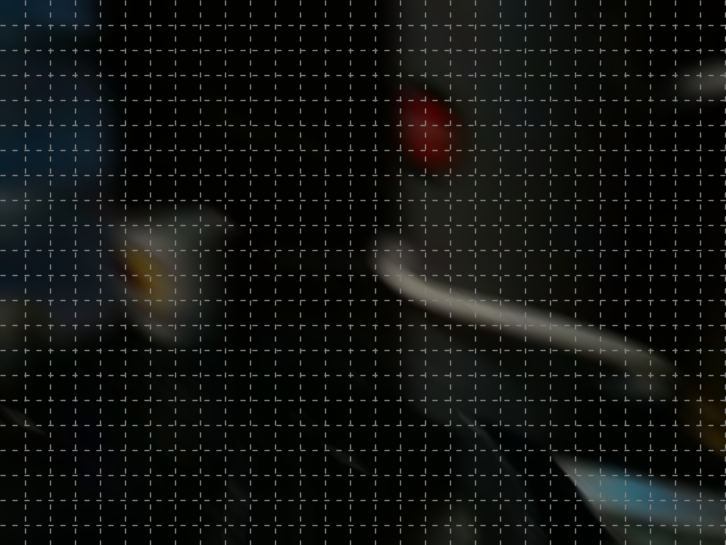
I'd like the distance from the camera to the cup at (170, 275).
0.548 meters.
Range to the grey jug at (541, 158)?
0.371 meters.
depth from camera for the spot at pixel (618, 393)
0.425 meters.
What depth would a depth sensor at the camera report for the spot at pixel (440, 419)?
0.432 meters.
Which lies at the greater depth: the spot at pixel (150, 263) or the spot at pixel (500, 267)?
The spot at pixel (150, 263).
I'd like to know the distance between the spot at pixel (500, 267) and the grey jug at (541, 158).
0.055 meters.
